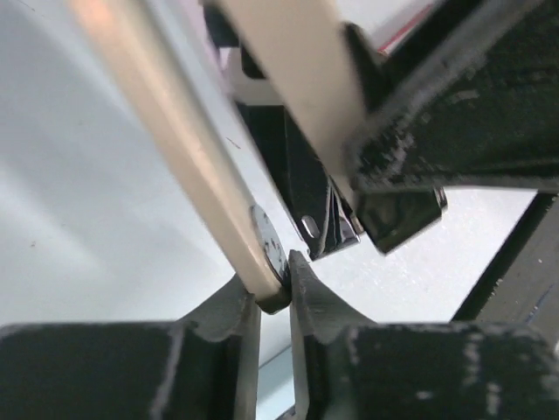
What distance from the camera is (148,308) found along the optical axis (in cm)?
19.1

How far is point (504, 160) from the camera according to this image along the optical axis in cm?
7.9

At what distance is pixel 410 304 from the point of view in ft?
0.88

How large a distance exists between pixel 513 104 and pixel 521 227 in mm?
302

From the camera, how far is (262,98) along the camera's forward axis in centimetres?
9.0

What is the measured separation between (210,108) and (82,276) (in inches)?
4.44

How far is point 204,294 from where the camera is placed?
203 mm

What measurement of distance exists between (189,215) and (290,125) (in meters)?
0.12

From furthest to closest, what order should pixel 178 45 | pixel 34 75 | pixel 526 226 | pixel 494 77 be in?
pixel 526 226, pixel 178 45, pixel 34 75, pixel 494 77

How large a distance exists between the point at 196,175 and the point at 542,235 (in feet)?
1.21

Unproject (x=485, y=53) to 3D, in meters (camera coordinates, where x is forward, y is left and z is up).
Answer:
(0.070, -0.042, 0.033)

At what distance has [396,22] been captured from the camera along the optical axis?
0.23 meters

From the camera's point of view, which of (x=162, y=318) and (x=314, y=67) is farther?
(x=162, y=318)

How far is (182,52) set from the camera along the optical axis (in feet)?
0.60

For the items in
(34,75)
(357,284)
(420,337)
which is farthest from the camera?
(357,284)

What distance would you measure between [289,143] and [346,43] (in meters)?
0.03

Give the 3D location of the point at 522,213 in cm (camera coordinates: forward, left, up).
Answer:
(31.6, -22.5, 0.0)

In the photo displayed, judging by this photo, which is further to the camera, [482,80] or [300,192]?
[300,192]

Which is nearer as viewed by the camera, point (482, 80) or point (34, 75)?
point (482, 80)

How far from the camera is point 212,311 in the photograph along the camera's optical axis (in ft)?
0.29

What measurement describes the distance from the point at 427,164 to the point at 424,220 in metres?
0.03

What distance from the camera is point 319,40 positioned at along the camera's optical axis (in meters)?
0.07

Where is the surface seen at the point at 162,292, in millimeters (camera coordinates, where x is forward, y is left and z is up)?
(193, 68, -45)
